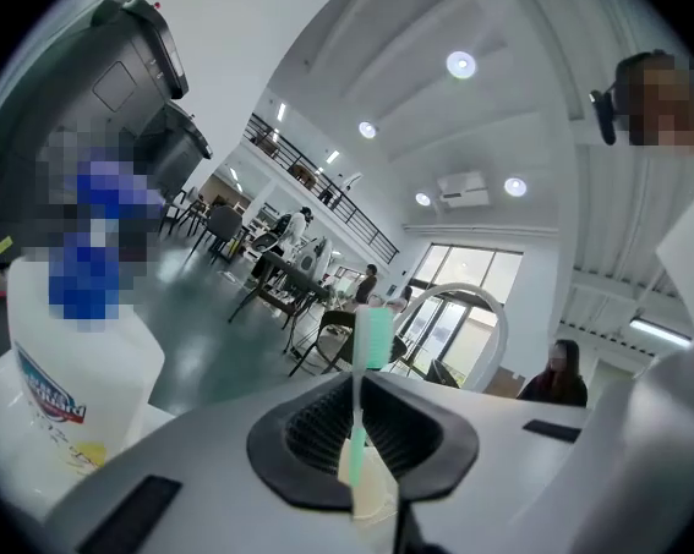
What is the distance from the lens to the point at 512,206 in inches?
157.01

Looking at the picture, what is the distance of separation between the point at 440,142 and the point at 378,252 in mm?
4197

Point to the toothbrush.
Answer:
[373,340]

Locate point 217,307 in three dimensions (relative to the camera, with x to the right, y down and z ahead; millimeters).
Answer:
(-1162, 265, 1453)

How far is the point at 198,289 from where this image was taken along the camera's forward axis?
59.00 inches

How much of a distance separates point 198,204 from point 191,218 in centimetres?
34.7

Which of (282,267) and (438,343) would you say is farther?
(438,343)

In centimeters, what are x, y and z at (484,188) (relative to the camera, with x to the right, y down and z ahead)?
(363.0, -240.5, 395.3)

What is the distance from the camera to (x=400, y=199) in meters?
7.039

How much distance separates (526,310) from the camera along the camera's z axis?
301.7cm

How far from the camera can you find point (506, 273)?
4.044m

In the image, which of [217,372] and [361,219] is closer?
[217,372]

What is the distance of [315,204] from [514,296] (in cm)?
596.2

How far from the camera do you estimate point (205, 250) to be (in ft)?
8.930

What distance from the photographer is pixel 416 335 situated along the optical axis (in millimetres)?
5206

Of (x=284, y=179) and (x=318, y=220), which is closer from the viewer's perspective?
(x=284, y=179)

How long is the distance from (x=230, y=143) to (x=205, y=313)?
3.198m

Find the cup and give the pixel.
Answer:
[371,502]

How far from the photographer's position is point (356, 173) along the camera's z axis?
6.364 metres
